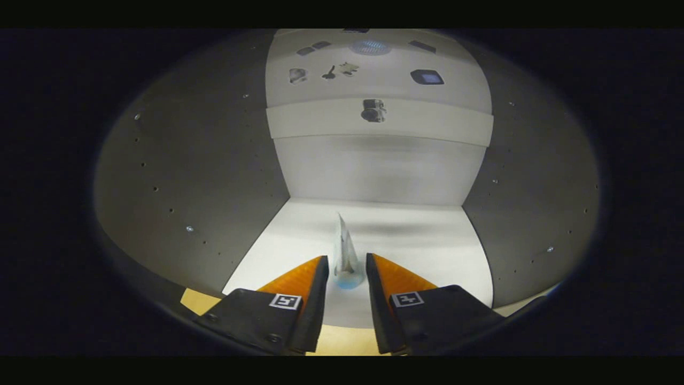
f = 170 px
**Which one's nearer, the spot at [234, 297] or the spot at [313, 287]? Tell me briefly.**
It looks like the spot at [234, 297] is nearer.

**what is distance between the spot at [398, 300] and the spot at [234, 297]
Give it in centimeters. No need to be exact. Tell me briefly.**
Roughly 9 centimetres in a straight line.

**The spot at [416, 287]: less than 17 centimetres from camera? (yes/no)**
yes

**Could you estimate how far the spot at [251, 314] is from the camera? Give it in centimeters. No need to be exact. Tell me briefly.**
5 centimetres.

